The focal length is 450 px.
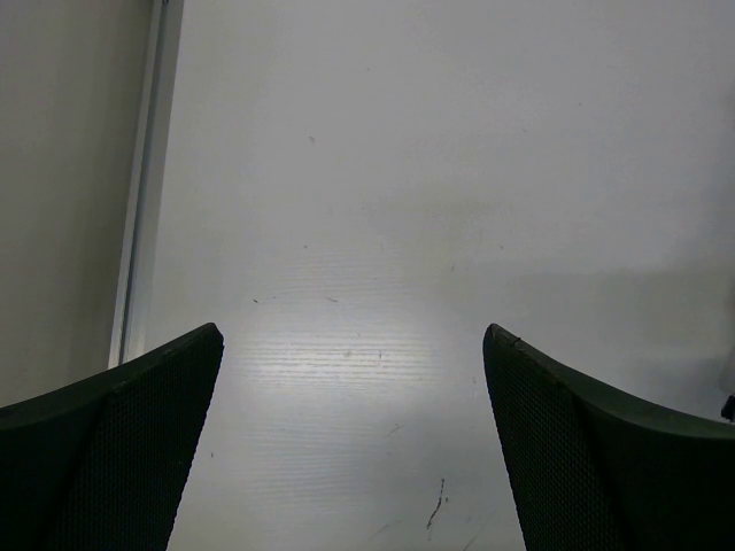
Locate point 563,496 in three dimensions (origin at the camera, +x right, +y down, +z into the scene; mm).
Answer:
(38, 42, 86)

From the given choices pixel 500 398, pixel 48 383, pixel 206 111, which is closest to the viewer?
pixel 500 398

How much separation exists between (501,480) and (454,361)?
104mm

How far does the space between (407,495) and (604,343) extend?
8.48 inches

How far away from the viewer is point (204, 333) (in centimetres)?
13.5

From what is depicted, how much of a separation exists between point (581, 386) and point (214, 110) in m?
0.489

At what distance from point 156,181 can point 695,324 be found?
0.537 metres

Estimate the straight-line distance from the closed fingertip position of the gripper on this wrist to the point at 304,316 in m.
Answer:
0.275

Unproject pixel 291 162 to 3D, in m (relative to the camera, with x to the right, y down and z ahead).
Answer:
(-0.078, -0.120, 0.461)

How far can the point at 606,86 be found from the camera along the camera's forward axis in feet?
1.506

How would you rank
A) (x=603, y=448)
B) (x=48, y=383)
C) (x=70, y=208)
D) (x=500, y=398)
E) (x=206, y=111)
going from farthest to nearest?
(x=206, y=111) → (x=70, y=208) → (x=48, y=383) → (x=500, y=398) → (x=603, y=448)

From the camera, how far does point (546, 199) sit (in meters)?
0.433

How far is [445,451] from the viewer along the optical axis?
380mm

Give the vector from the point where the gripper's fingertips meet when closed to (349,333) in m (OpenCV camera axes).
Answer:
(-0.010, 0.032, 0.263)

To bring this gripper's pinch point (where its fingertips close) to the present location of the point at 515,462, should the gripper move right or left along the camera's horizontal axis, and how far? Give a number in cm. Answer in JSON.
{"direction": "right", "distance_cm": 4.4}

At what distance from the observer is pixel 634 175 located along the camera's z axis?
1.419 feet

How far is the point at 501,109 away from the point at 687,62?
19.7 centimetres

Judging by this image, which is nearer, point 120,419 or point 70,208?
point 120,419

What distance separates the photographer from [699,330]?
39.1 cm

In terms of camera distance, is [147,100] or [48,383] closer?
[48,383]

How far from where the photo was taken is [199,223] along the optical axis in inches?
17.73

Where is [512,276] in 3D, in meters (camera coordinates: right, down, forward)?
(0.134, -0.003, 0.415)

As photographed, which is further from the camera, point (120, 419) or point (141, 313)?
point (141, 313)

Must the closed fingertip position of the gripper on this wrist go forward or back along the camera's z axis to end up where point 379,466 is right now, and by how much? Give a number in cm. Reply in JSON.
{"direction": "forward", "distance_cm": 23.1}

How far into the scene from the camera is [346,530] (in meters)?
0.369

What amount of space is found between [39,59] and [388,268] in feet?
1.192

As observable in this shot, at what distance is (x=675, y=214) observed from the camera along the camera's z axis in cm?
41.9
